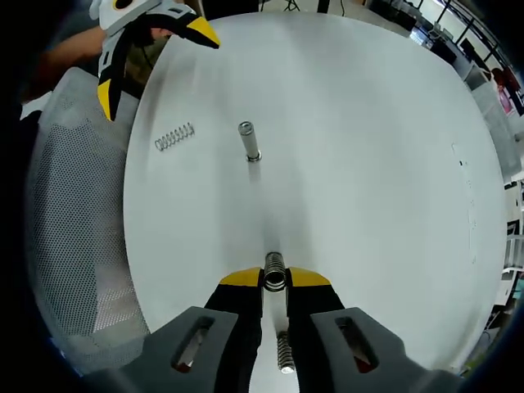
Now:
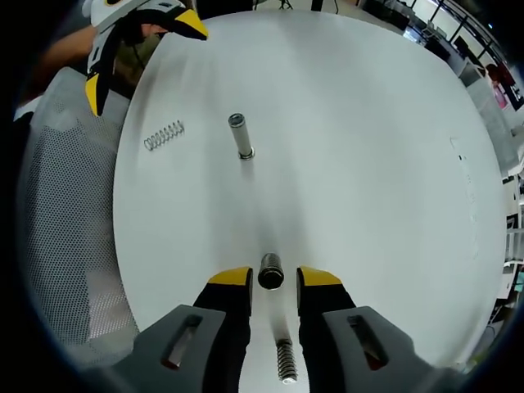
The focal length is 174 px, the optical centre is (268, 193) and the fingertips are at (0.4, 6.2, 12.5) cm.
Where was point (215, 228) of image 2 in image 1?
[224, 228]
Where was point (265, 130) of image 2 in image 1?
[272, 133]
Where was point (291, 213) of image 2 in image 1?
[296, 214]
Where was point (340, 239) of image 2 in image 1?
[340, 240]
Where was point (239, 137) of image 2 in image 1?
[248, 143]
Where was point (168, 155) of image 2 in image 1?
[178, 156]
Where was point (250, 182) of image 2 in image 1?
[257, 184]
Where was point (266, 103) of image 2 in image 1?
[273, 106]
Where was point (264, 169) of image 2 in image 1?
[270, 172]
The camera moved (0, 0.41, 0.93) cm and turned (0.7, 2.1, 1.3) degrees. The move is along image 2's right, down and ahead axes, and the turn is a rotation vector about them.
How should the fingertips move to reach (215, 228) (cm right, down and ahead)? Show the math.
In image 1: (224, 228)
Lens distortion: small
With the camera's turn undone = (224, 228) rotated by (-0.7, -2.1, -1.3) degrees = (218, 232)
Parallax in y = 232 - 228 = 4 px, too small to triangulate
Estimated depth ≈ 15.4 cm
Right of the camera ≈ -4.9 cm
Down from the camera ≈ 3.2 cm
From the fingertips = (right, down, depth) - fingertips = (-4.9, 3.2, 15.4) - (0.4, 6.2, 12.5) = (-5.3, -3.0, 2.9) cm
Would closing now pinch that exact spot? no
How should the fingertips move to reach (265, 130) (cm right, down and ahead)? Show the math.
In image 1: (272, 133)
Lens distortion: small
With the camera's turn undone = (272, 133) rotated by (-0.7, -2.1, -1.3) degrees = (264, 135)
Parallax in y = 135 - 130 = 5 px, too small to triangulate
Estimated depth ≈ 17.6 cm
Right of the camera ≈ -0.3 cm
Down from the camera ≈ -6.7 cm
From the fingertips = (right, down, depth) - fingertips = (-0.3, -6.7, 17.6) - (0.4, 6.2, 12.5) = (-0.7, -12.9, 5.1) cm
Would closing now pinch that exact spot? no
